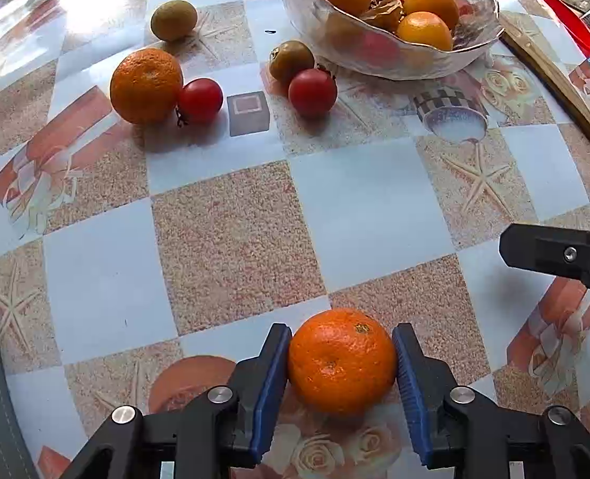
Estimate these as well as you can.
The image puts the brown-green fruit at (291, 60) at a depth of 14.4 cm.
The distance between the lens and the spot at (314, 368) is 9.7 cm.
The distance of the brown-green fruit at (291, 60) from the orange mandarin at (342, 361) is about 13.4 cm.
The depth of the kiwi at (173, 20) is 14.6 cm.
As far as I can tell, the orange mandarin at (342, 361) is 9.5 cm from the camera.
Of the spot at (122, 262) and the spot at (499, 97), the shallower in depth is the spot at (122, 262).
Relative to the camera, the spot at (208, 247) sits at a depth of 13.7 cm.
The depth of the spot at (172, 140) is 14.8 cm.
